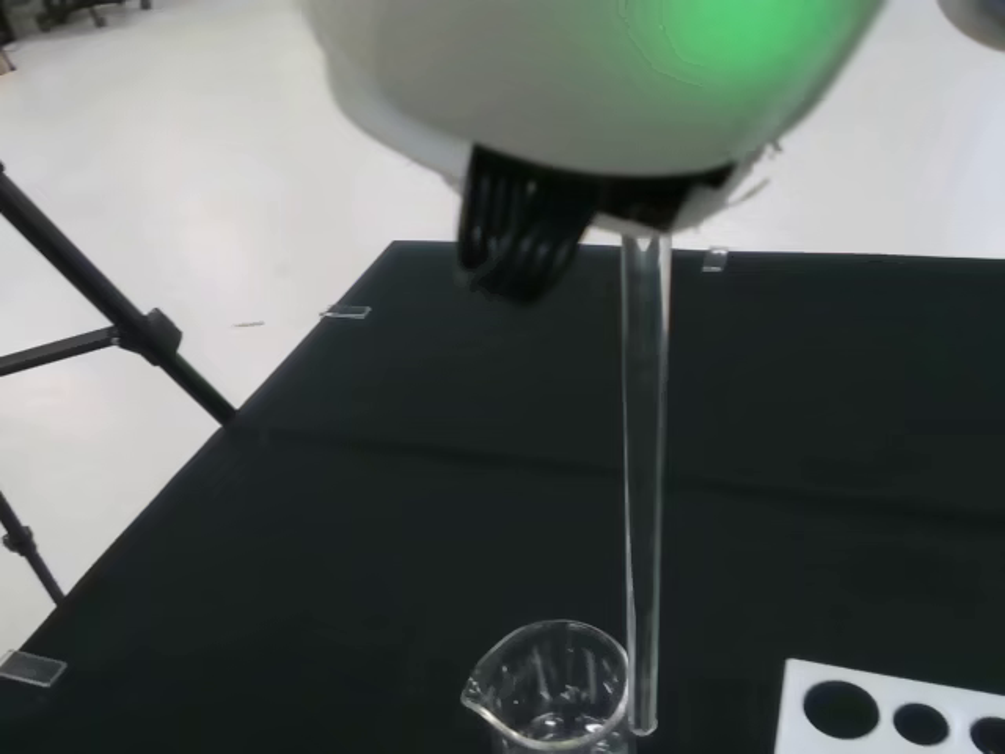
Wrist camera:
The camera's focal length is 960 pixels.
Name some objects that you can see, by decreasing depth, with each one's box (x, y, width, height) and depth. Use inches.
1. black tripod: [0, 163, 236, 439]; 29.5 in
2. clear glass beaker: [462, 620, 171, 134]; 18.0 in

